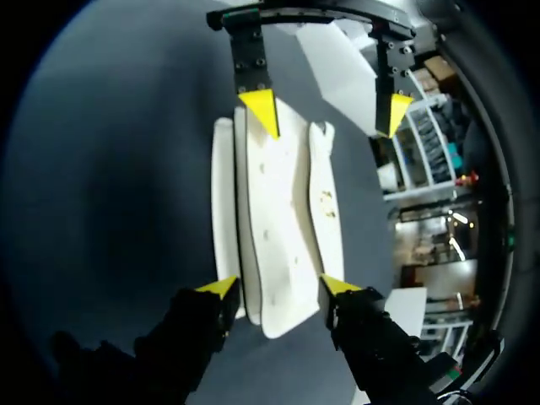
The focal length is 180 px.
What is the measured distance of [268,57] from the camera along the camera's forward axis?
258 millimetres

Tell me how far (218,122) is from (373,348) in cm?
21.3

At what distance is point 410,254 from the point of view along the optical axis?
323.1cm

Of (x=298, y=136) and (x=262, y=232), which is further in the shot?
(x=298, y=136)

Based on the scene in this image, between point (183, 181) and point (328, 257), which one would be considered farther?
point (328, 257)

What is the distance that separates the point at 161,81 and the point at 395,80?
0.725 ft

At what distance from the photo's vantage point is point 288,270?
0.13 metres

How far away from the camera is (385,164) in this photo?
2.42 m

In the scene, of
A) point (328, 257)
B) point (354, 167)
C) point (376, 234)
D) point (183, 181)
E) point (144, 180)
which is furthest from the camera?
point (376, 234)

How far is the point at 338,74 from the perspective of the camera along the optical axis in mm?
322

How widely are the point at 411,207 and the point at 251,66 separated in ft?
9.54

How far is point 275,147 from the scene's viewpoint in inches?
5.78

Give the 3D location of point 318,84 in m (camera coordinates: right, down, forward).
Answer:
(0.103, -0.322, 0.371)

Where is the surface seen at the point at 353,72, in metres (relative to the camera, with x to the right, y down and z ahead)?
(0.171, -0.313, 0.290)

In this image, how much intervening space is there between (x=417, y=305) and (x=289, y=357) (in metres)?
0.46

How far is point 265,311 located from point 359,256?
296 millimetres

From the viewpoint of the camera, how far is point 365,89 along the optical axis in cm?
32.9

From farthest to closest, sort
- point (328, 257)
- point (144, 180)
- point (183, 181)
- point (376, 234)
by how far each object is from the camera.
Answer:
point (376, 234), point (328, 257), point (183, 181), point (144, 180)

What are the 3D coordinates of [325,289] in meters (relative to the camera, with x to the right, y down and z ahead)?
(0.027, 0.046, 0.094)

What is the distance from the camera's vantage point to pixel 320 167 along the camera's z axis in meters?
0.18

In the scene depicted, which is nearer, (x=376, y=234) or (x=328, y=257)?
(x=328, y=257)

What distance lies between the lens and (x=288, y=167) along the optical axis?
15.4 centimetres

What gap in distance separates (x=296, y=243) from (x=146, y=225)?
0.407ft
